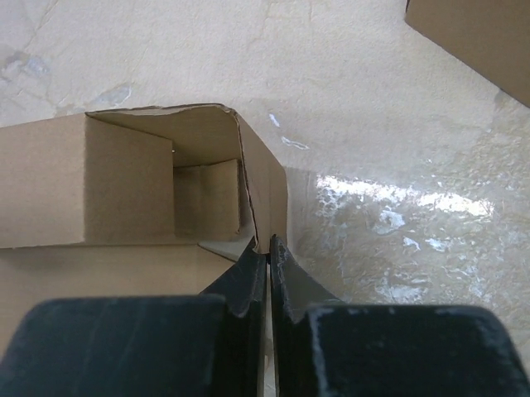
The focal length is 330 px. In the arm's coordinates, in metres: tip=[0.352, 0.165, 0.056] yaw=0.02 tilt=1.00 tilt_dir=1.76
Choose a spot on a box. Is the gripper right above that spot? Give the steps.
Box: at (484, 32)
Where the gripper would land: (287, 241)
Offset right in the picture ~ 0.097 m
Offset up in the picture ~ 0.094 m
Picture right, in the arm's axes = (cos(yaw), sin(yaw)) = (cos(0.02), sin(0.02)) = (1.000, 0.020)
Picture up, in the arm's axes = (-sin(yaw), cos(yaw)) = (-0.020, 1.000)
Move = offset right * picture right + offset up * picture up = 0.097 * (1.000, 0.020) + 0.094 * (-0.020, 1.000) = (0.095, 0.096) m
Target = tip + move = (0.352, 0.165) + (0.095, 0.096) = (0.447, 0.261) m
Length of the move = sqrt(0.095**2 + 0.096**2) = 0.135 m
Lined up (within 0.02 m)? 0.135 >= 0.02, so no
